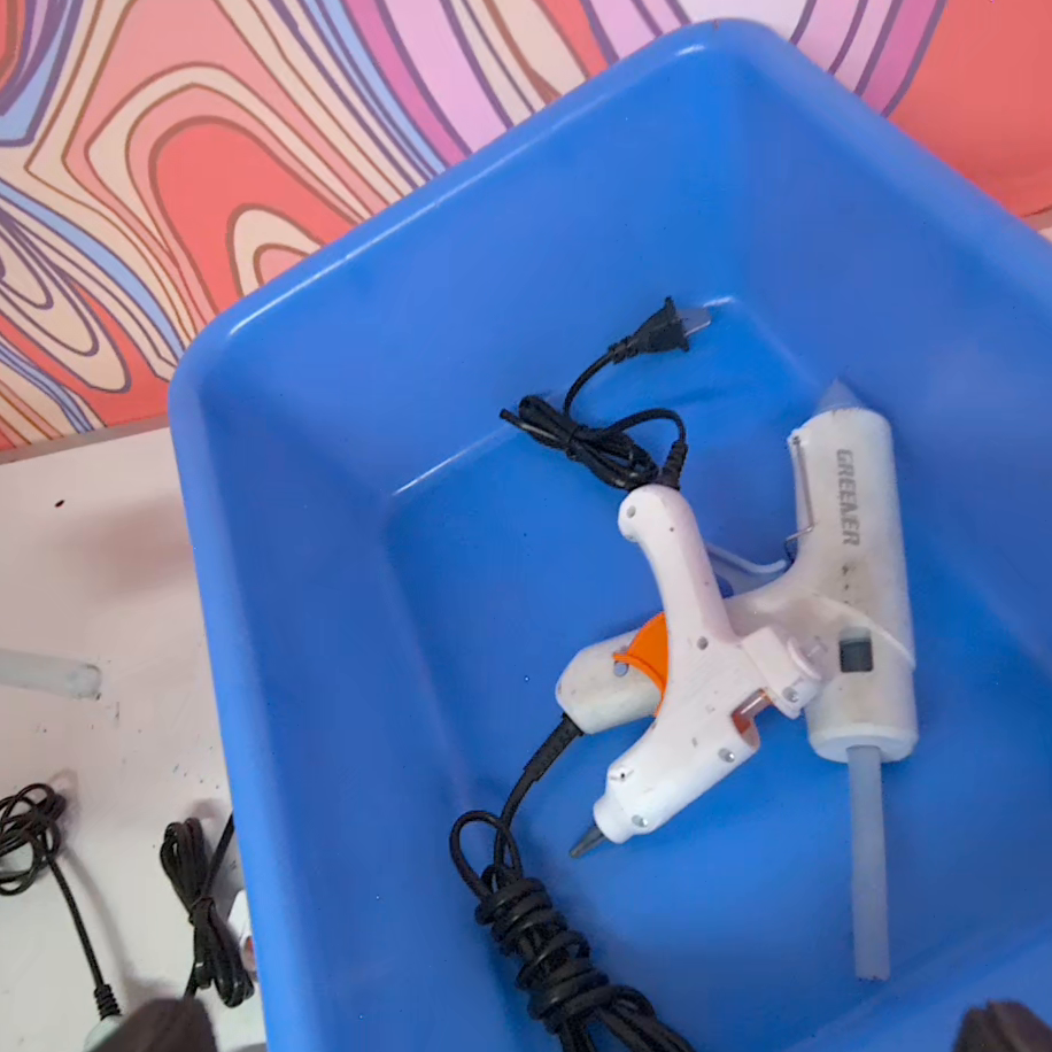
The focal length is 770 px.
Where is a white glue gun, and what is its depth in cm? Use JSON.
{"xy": [806, 646], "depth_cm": 29.6}
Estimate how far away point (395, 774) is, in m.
0.313
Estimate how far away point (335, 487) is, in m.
0.415
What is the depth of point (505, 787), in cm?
35.3
